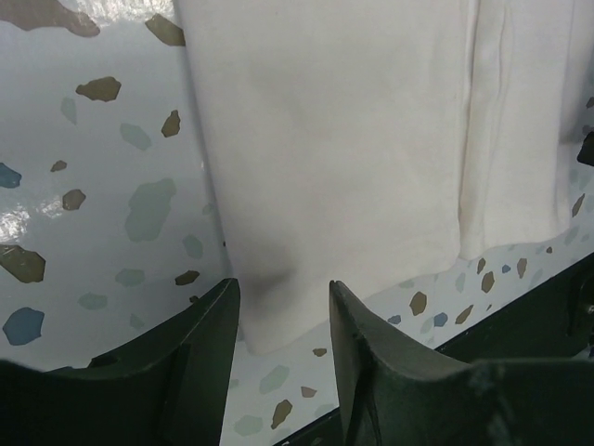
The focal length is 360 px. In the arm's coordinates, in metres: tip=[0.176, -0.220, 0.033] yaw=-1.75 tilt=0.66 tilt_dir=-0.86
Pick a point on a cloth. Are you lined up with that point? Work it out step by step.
Cloth: at (357, 120)
Where the gripper would land if lowered straight down: (260, 261)
Gap right in the image ≈ 0.051 m
Gap up in the image ≈ 0.062 m
Image right, in the arm's axes = (cos(yaw), sin(yaw)) = (cos(-1.75), sin(-1.75)) = (-0.178, -0.984)
Image up, in the arm's axes = (-sin(yaw), cos(yaw)) = (0.984, -0.178)
Move = gap right × image right + gap up × image up = 0.051 × (-0.178, -0.984) + 0.062 × (0.984, -0.178) = (0.052, -0.061) m
Goal = tip + move = (0.176, -0.220) + (0.052, -0.061) = (0.228, -0.281) m
Length of the move = √(0.052² + (-0.061)²) = 0.080 m
Lined up (within 0.02 m)? 0.080 ≥ 0.02, so no
